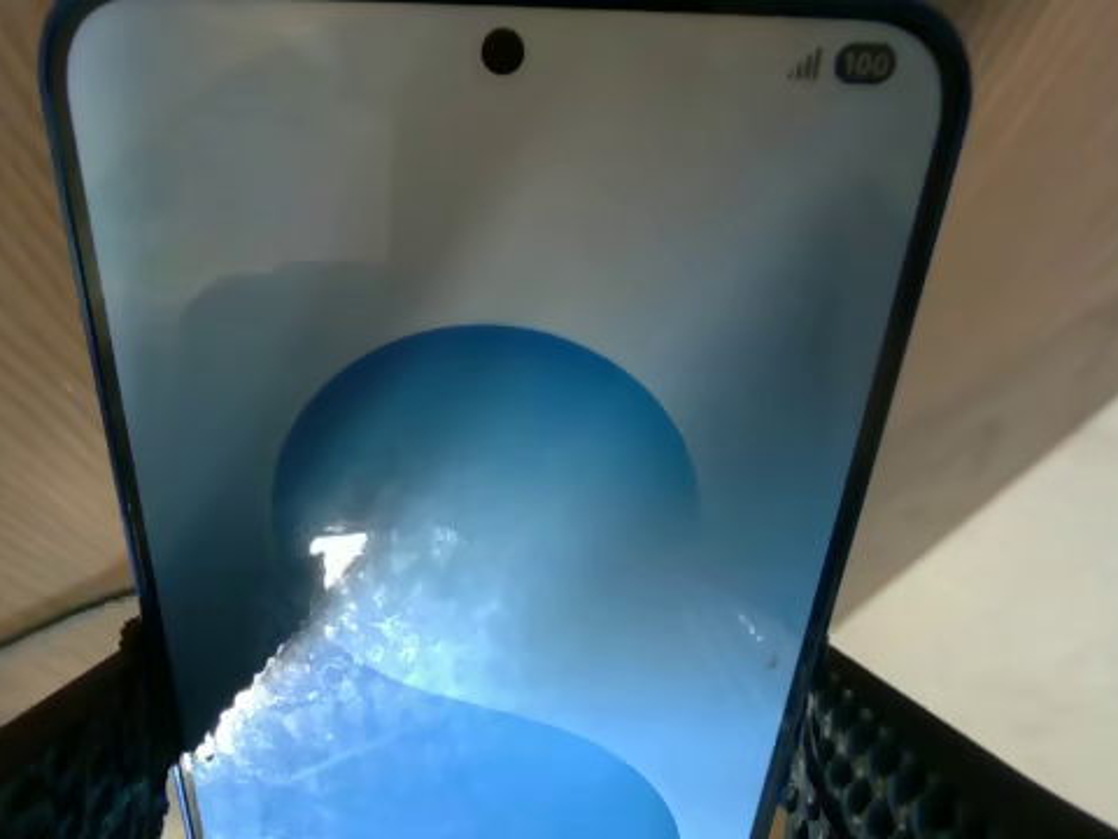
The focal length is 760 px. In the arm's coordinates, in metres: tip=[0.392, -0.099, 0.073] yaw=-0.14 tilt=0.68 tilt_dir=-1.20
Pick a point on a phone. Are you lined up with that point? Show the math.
Phone: at (506, 245)
Going straight down, the gripper lands at: (476, 688)
Offset right in the picture ~ 0.014 m
Offset up in the picture ~ 0.047 m
Picture right, in the arm's axes = (cos(yaw), sin(yaw)) = (cos(-0.14), sin(-0.14)) = (0.990, -0.140)
Picture up, in the arm's axes = (-sin(yaw), cos(yaw)) = (0.140, 0.990)
Move = offset right * picture right + offset up * picture up = 0.014 * (0.990, -0.140) + 0.047 * (0.140, 0.990) = (0.020, 0.045) m
Target = tip + move = (0.392, -0.099) + (0.020, 0.045) = (0.412, -0.054) m
Length of the move = sqrt(0.020**2 + 0.045**2) = 0.049 m
Lined up (within 0.02 m)? 0.049 >= 0.02, so no
